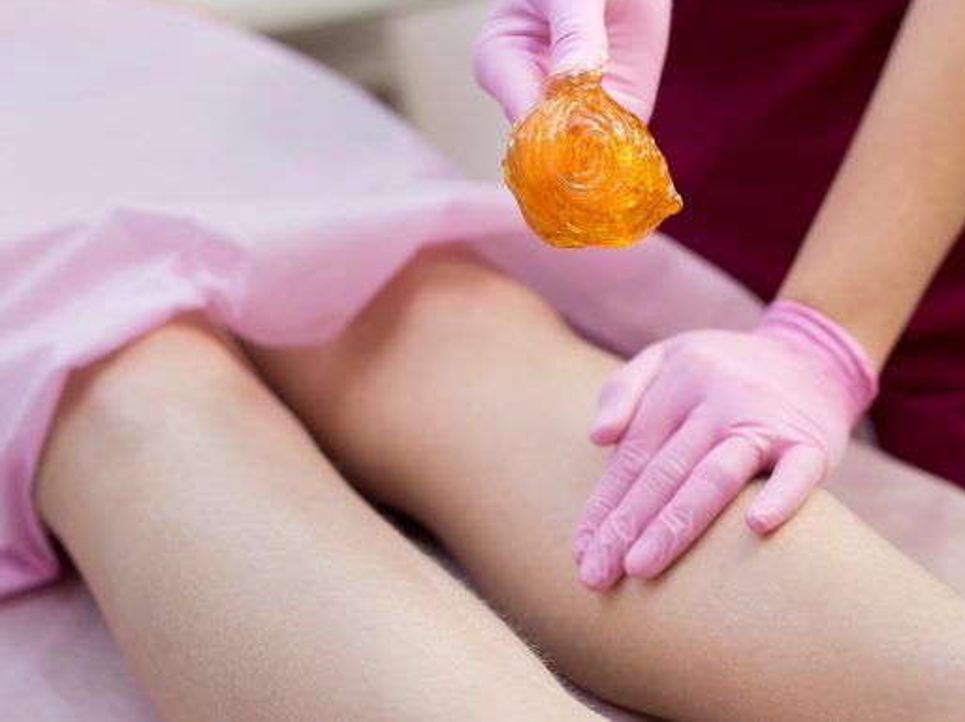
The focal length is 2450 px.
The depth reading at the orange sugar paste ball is 1.15 m.
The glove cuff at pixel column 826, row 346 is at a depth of 1.35 m.
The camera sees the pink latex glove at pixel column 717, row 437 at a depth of 1.27 m.
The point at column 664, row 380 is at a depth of 1.30 m.
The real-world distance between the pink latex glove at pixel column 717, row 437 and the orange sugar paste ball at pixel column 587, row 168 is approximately 0.19 m.
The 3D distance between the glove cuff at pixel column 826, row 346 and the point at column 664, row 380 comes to 0.11 m.
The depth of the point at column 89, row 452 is 1.33 m.
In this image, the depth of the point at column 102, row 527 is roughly 1.29 m.
